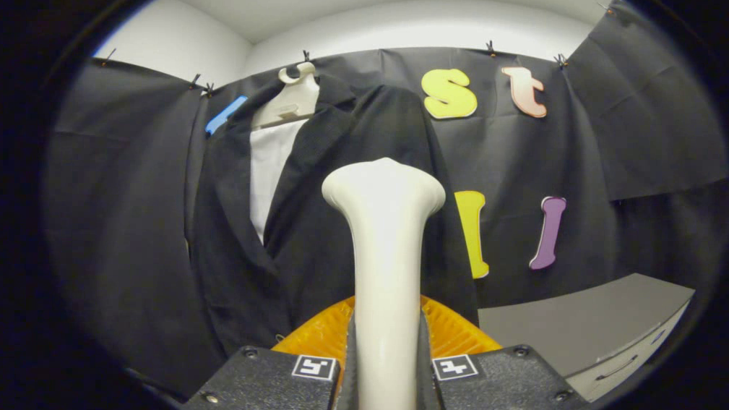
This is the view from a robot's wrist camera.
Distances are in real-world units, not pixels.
* **range pixel [363, 76] to pixel [379, 353]:** 37.4in
* **range pixel [386, 374] to pixel [325, 57]:** 45.1in
* **range pixel [260, 292] to pixel [298, 126]:** 10.3in
* **closer to viewer pixel [386, 374] vs pixel [260, 292]:** pixel [386, 374]
* **pixel [325, 57] depth from viewpoint:** 32.6in
